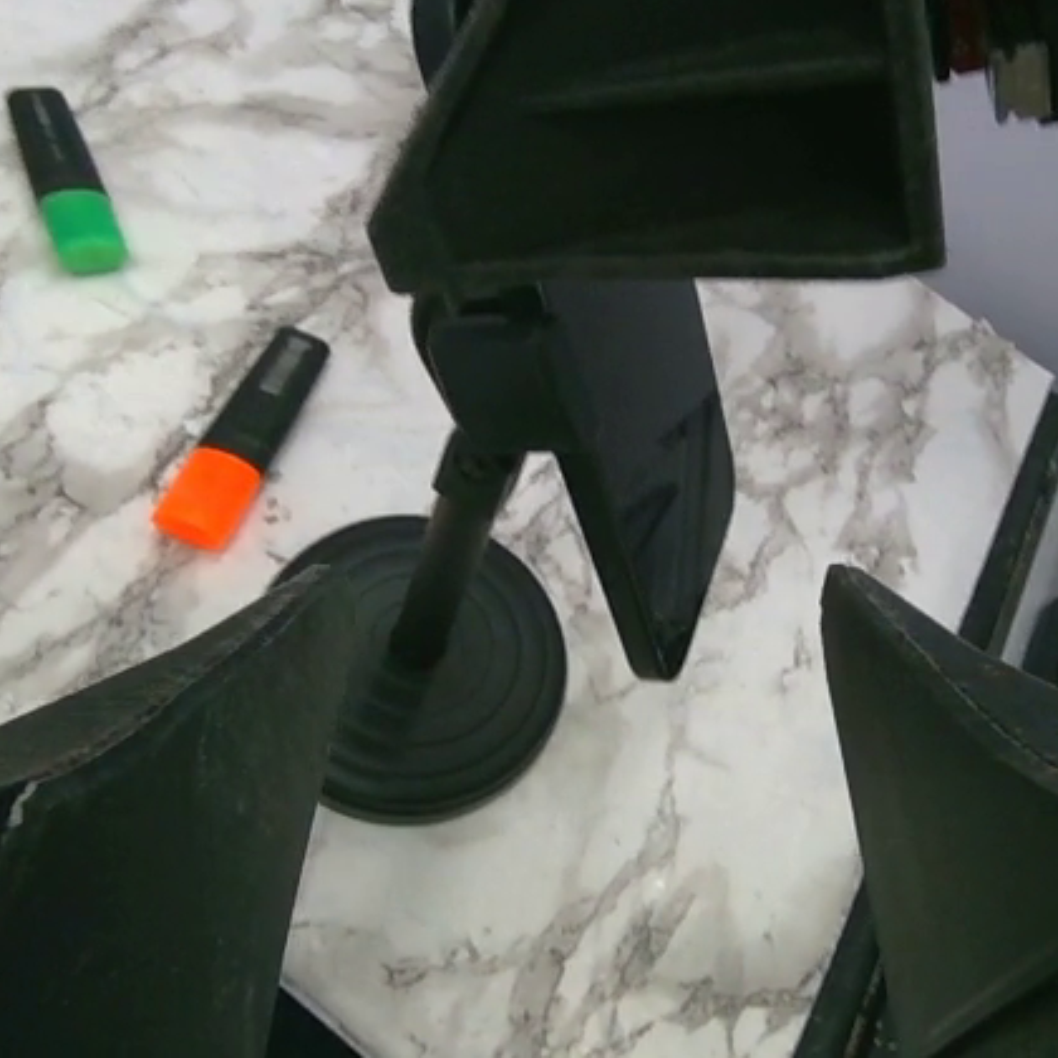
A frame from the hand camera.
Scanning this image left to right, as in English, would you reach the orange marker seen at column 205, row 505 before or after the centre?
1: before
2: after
1

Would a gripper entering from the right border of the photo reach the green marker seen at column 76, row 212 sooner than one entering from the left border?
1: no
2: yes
1

